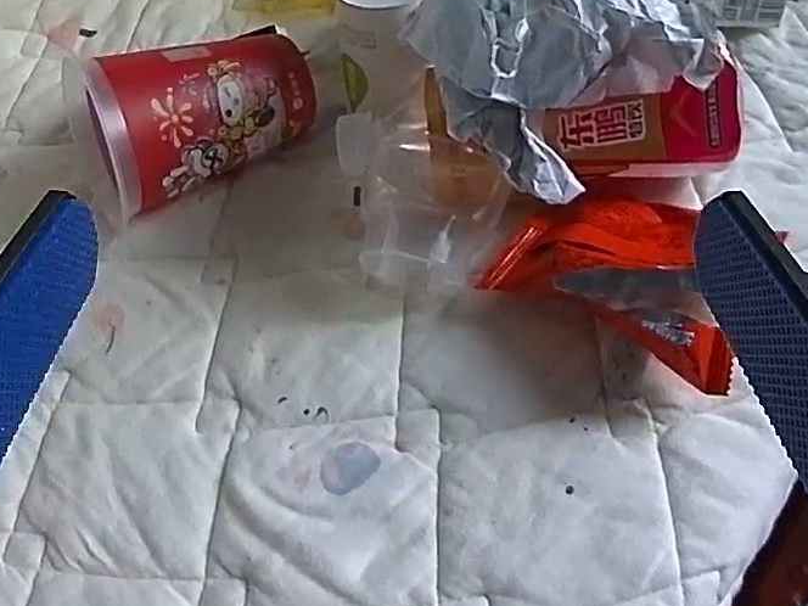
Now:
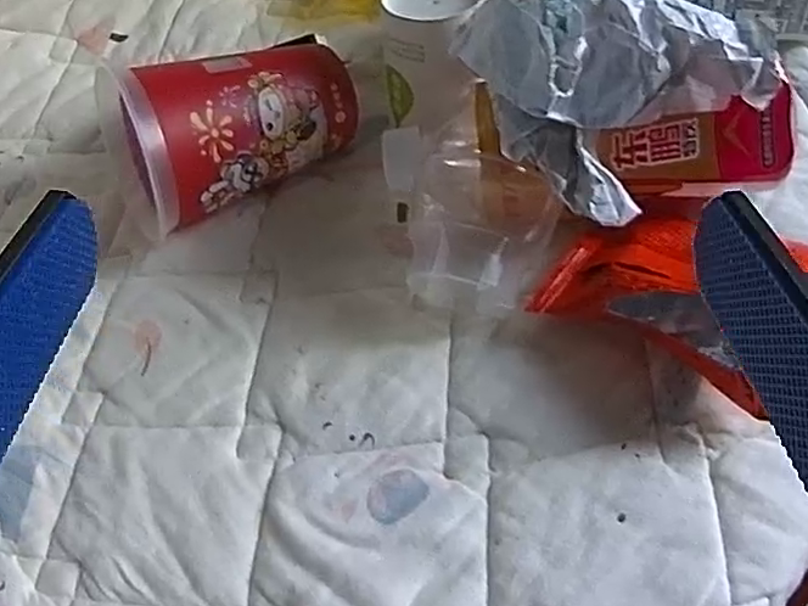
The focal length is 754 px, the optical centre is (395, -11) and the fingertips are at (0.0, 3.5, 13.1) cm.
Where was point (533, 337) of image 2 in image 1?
[483, 314]
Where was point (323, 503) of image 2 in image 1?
[277, 475]
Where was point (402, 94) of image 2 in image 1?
[356, 81]
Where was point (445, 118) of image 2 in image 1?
[398, 103]
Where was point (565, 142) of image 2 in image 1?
[510, 123]
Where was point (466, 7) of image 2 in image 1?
out of view
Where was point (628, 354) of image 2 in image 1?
[577, 330]
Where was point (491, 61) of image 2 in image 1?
[436, 45]
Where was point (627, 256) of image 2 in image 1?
[573, 234]
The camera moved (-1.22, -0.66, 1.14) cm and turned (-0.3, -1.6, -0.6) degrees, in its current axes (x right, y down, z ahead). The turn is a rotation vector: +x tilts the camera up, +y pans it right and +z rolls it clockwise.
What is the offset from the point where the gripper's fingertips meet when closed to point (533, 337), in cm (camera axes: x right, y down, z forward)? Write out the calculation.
Same point in image 1: (483, 314)
Lens distortion: too large to triangulate
Depth by eye ≈ 27.1 cm
Right of the camera ≈ 5.5 cm
Down from the camera ≈ 13.8 cm
Offset = (right, down, depth) - fingertips = (5.5, 13.8, 27.1) - (0.0, 3.5, 13.1) = (5.5, 10.3, 14.0) cm
Would the fingertips close on that exact spot? no
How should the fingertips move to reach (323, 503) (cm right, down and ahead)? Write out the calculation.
Same point in image 1: (277, 475)
Lens distortion: too large to triangulate
Depth by eye ≈ 21.4 cm
Right of the camera ≈ -2.5 cm
Down from the camera ≈ 17.7 cm
Offset = (right, down, depth) - fingertips = (-2.5, 17.7, 21.4) - (0.0, 3.5, 13.1) = (-2.5, 14.2, 8.3) cm
Would the fingertips close on that exact spot? no
